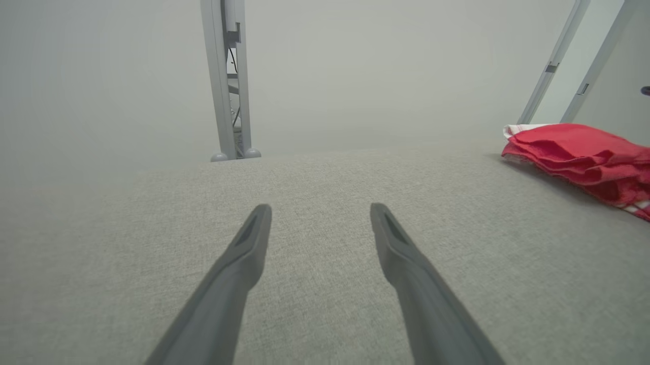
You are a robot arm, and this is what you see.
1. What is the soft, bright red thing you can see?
It is a folded or bunched-up pile of red cloth.
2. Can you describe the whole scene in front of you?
A grey, finely textured surface stretches out ahead of my two dark gripper fingers, and most of it is empty. A pile of red fabric with some white lies at the right edge. Behind the surface is a pale, plain backdrop with silvery metal posts.
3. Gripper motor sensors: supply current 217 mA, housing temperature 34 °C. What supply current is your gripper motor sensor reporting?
217 mA.
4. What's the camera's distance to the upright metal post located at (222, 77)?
0.506 meters
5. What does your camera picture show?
My two gripper fingers are over a plain grey surface, with a heap of red fabric on the right and metal posts against a pale background.
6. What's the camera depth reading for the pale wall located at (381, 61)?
0.610 meters
